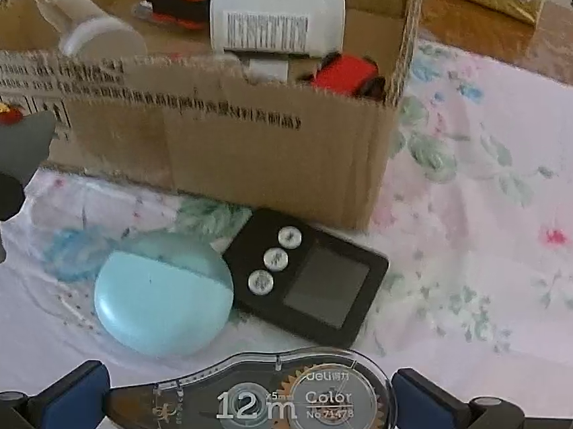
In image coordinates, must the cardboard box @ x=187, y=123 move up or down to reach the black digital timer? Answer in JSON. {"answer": "down"}
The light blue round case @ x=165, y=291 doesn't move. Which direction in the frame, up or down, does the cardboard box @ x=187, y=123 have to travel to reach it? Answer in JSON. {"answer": "down"}
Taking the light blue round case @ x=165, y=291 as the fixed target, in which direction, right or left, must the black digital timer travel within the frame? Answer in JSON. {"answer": "left"}
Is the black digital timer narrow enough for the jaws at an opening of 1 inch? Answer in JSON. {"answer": false}
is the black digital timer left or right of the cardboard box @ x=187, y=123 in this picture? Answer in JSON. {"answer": "right"}
